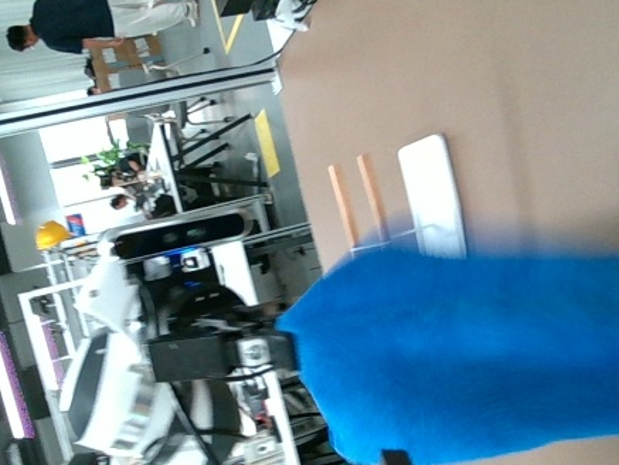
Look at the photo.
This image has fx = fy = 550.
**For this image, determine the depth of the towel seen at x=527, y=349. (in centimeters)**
~27.8 cm

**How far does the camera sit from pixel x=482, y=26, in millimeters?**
~642 mm

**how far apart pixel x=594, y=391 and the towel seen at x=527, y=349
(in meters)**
~0.040 m

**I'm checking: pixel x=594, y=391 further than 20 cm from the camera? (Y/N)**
Y

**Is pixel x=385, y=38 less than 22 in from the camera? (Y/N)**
N

